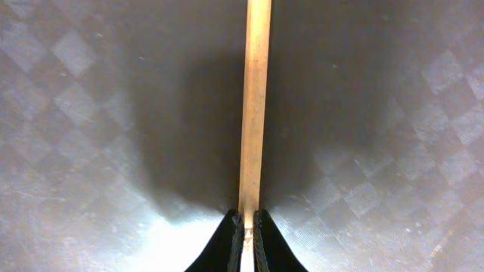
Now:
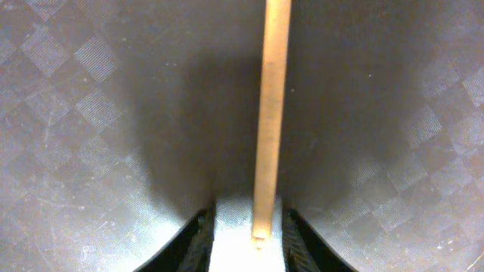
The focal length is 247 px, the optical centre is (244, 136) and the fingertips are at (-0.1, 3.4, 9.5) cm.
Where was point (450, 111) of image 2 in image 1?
[411, 99]
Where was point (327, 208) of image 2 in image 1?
[301, 195]
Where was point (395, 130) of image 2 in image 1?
[361, 118]
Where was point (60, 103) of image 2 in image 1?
[39, 97]
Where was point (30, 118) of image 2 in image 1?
[9, 112]
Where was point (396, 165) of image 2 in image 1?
[364, 152]
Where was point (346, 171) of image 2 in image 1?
[317, 159]
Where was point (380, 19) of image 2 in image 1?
[343, 13]
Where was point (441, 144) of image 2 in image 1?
[404, 131]
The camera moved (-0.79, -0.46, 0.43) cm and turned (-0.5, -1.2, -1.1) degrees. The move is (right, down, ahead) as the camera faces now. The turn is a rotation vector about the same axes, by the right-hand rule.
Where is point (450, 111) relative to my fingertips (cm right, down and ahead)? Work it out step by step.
Match in image 1: (411, 99)
Lens distortion: small
Without the rotation = (411, 99) rotated by (0.5, 1.2, 1.1) degrees = (420, 100)
Disparity in x = 420 - 450 = -30 px
Pixels from centre = 420 - 244 = 176 px
Depth = (focal length * move right - pixels from centre * move ahead) / disparity = (247 * (-0.79) - 176 * 0.43) / (-30) = (-195.13 - 75.68) / (-30) = -270.81 / (-30) = 9.0 cm
Right of the camera ≈ 7.7 cm
Down from the camera ≈ -0.9 cm
Offset = (right, down, depth) - fingertips = (7.7, -0.9, 9.0) - (-0.1, 3.4, 9.5) = (7.8, -4.3, -0.5) cm
Would the fingertips close on that exact spot? no
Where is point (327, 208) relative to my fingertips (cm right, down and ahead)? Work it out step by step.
Match in image 1: (301, 195)
Lens distortion: small
Without the rotation = (301, 195) rotated by (0.5, 1.2, 1.1) degrees = (305, 194)
Disparity in x = 305 - 327 = -22 px
Pixels from centre = 305 - 244 = 61 px
Depth = (focal length * move right - pixels from centre * move ahead) / disparity = (247 * (-0.79) - 61 * 0.43) / (-22) = (-195.13 - 26.23) / (-22) = -221.36 / (-22) = 10.1 cm
Right of the camera = (x - centre x) * depth / focal length = (327 - 244) * 10.1 / 247 = 3.4 cm
Down from the camera = (y - centre y) * depth / focal length = (208 - 136) * 10.1 / 247 = 2.9 cm
Offset = (right, down, depth) - fingertips = (3.4, 2.9, 10.1) - (-0.1, 3.4, 9.5) = (3.5, -0.5, 0.6) cm
Would the fingertips close on that exact spot? maybe
